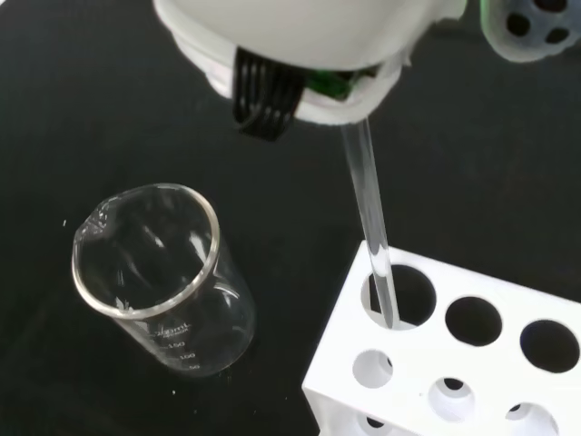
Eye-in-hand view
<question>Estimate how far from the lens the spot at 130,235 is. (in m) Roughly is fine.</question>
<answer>About 0.28 m from the camera.</answer>
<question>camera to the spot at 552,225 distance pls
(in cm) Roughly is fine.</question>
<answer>Depth: 33 cm.</answer>
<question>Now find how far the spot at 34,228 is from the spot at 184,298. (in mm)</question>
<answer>I get 207 mm.</answer>
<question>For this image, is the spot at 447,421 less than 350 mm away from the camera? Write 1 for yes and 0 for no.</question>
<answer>1</answer>
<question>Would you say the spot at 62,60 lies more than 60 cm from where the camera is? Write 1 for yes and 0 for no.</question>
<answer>0</answer>
